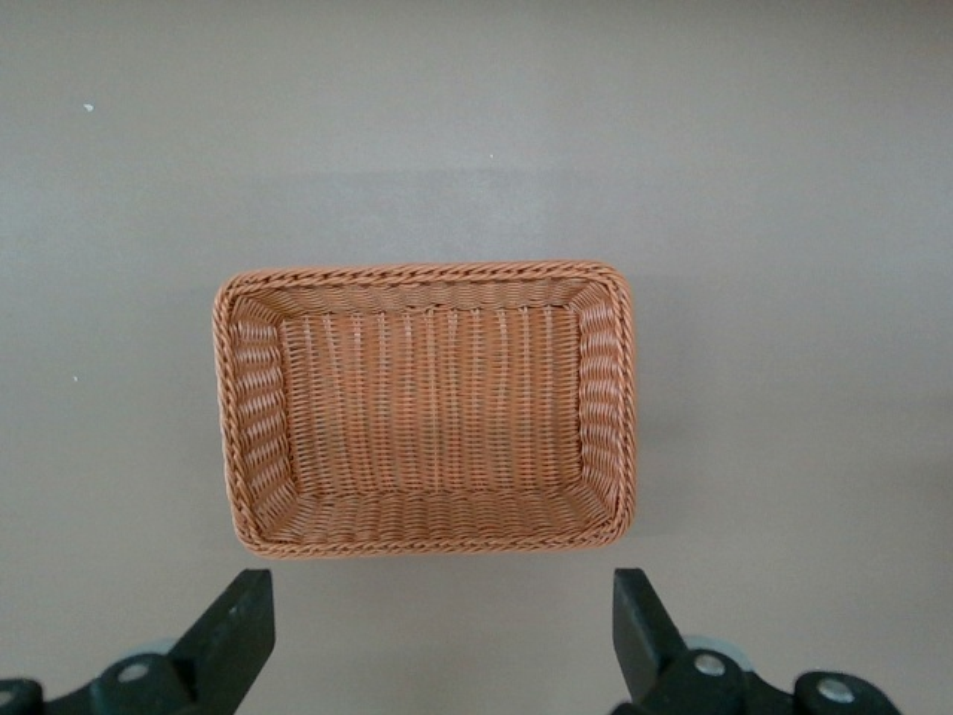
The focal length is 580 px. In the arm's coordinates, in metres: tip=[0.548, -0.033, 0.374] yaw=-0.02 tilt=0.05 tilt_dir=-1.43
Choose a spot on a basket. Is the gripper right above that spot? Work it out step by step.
Basket: at (414, 408)
Spot straight below the gripper: (467, 378)
Error right in the picture ≈ -0.049 m
Error up in the picture ≈ -0.027 m
Picture right, in the arm's axes = (cos(yaw), sin(yaw)) = (cos(-0.02), sin(-0.02)) = (1.000, -0.020)
Picture up, in the arm's axes = (-sin(yaw), cos(yaw)) = (0.020, 1.000)
Move = error right · picture right + error up · picture up = -0.049 · (1.000, -0.020) + (-0.027) · (0.020, 1.000) = (-0.050, -0.026) m
Goal = tip + move = (0.548, -0.033) + (-0.050, -0.026) = (0.498, -0.059) m
Length of the move = √((-0.050)² + (-0.026)²) = 0.056 m
Lined up (within 0.02 m)? 0.056 ≥ 0.02, so no
